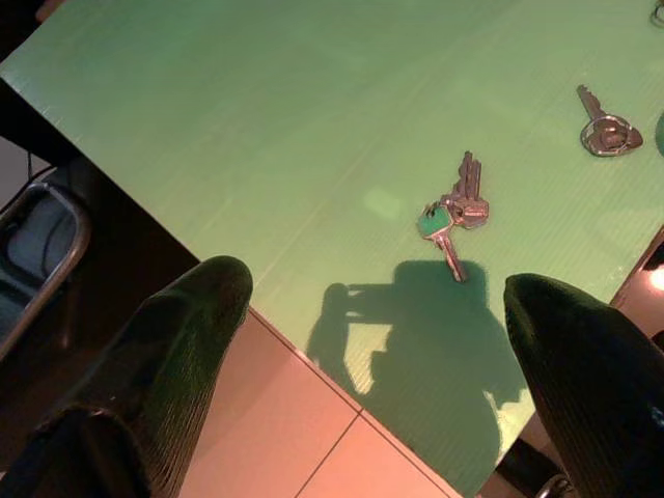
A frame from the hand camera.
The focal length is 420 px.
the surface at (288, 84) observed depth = 31.1 centimeters.
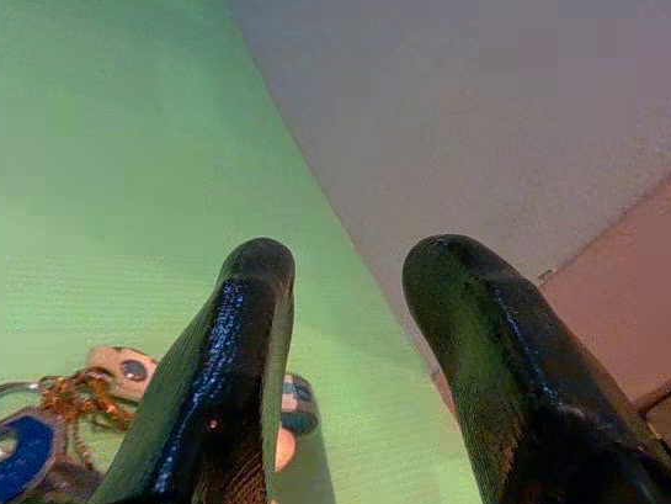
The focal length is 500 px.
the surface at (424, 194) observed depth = 23.8 centimeters.
